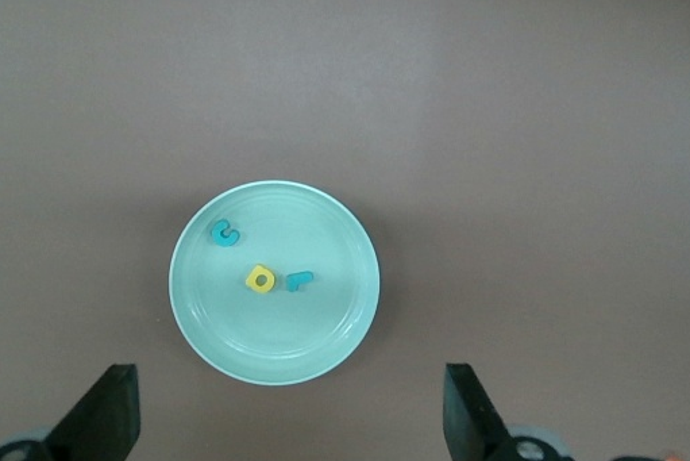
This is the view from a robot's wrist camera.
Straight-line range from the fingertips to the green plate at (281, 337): fifteen inches.
